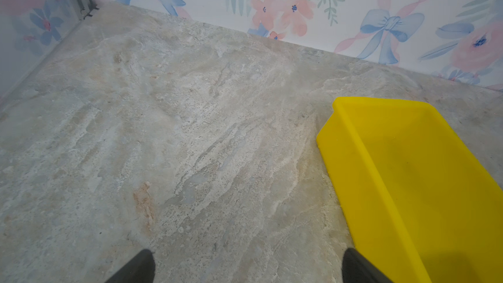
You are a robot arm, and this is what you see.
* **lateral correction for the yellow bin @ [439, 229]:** Right.
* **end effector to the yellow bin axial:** 13.1 centimeters.
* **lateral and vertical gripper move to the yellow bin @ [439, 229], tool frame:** Right 26.9 centimeters, down 13.1 centimeters.
